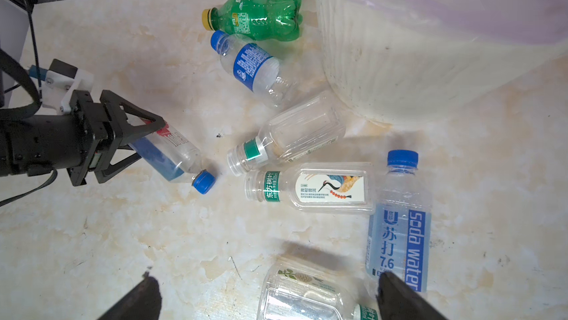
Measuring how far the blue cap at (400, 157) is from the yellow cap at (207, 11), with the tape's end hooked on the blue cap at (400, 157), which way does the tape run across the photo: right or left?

left

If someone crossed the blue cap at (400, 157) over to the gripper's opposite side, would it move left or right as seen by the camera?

left

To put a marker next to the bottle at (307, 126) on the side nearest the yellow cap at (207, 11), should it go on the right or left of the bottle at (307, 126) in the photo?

left

